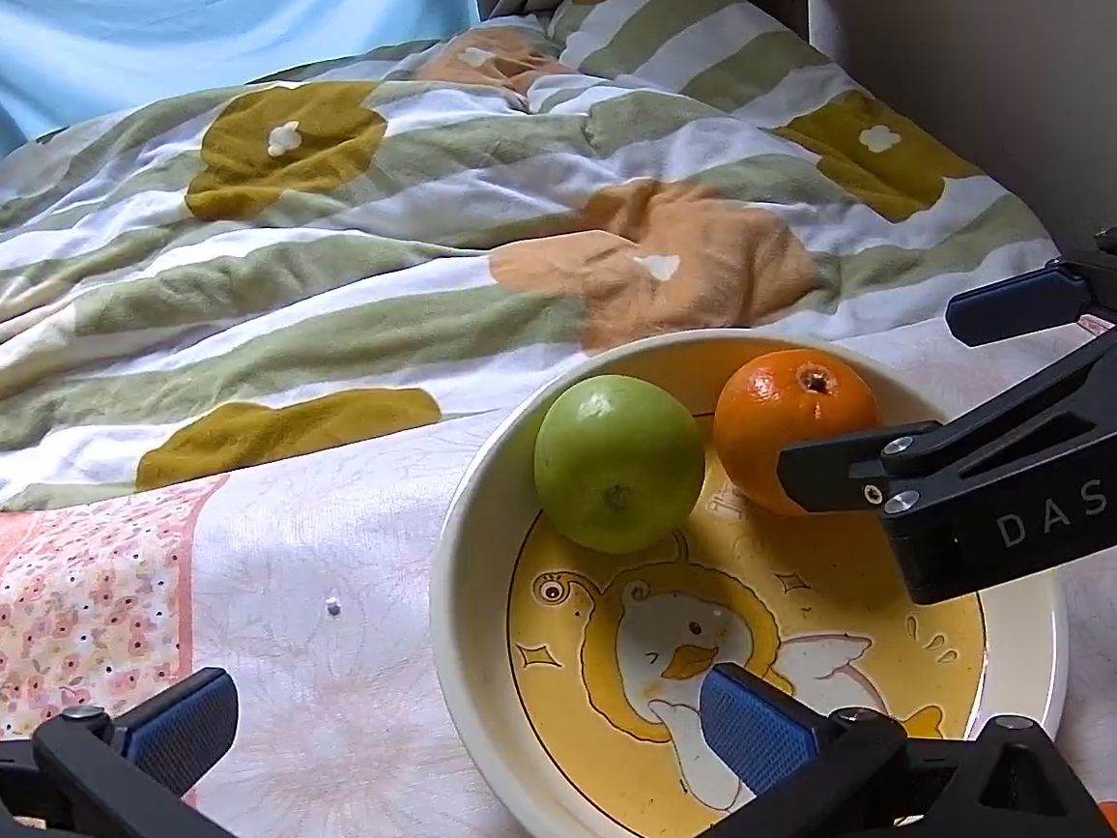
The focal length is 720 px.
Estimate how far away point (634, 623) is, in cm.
22.0
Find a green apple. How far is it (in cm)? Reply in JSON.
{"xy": [615, 451], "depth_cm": 20.4}
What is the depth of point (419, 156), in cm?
67.2
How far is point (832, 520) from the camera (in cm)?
22.8
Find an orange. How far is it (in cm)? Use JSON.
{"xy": [782, 399], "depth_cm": 20.7}
